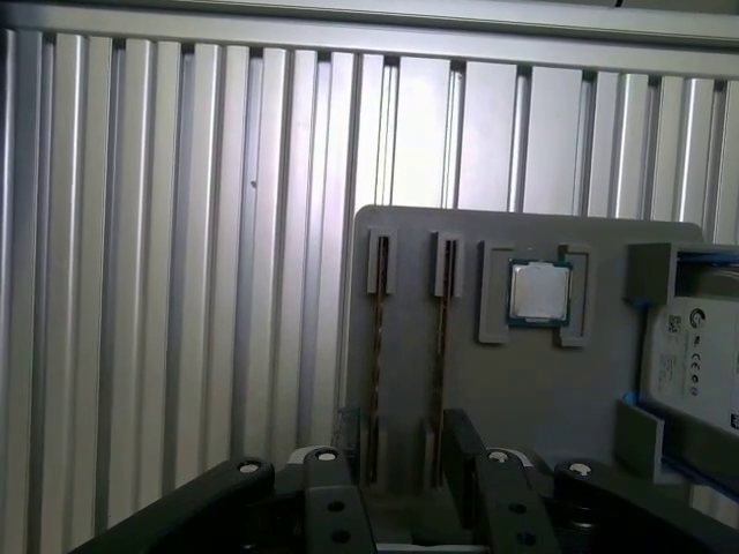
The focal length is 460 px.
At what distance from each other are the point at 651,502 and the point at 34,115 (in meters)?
0.34

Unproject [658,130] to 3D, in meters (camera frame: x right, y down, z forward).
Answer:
(0.172, -0.090, 0.269)

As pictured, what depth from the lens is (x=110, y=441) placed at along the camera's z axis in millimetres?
272

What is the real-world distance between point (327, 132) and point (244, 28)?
78 millimetres

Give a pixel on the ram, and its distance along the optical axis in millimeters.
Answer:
[440, 335], 261 millimeters

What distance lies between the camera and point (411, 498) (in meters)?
0.27

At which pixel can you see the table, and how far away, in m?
(173, 289), 0.269 m

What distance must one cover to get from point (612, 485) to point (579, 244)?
18.8cm

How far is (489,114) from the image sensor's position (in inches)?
10.55

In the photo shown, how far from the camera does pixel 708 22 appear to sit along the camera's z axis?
0.875 ft

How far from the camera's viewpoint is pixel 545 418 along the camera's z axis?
10.57 inches

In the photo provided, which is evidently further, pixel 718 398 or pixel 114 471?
pixel 114 471

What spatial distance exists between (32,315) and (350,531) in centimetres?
27.4

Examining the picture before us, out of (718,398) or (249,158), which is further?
(249,158)

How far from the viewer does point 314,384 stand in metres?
0.27

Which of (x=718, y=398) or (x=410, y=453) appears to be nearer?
(x=718, y=398)

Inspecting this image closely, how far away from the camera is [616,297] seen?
266 millimetres

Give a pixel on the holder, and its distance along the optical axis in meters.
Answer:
(544,394), 0.268 meters

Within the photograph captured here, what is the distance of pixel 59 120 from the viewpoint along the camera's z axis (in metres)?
0.26

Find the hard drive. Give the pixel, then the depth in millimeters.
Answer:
(693, 371), 224 millimeters

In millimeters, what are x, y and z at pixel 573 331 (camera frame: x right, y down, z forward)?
(115, 28, 258)
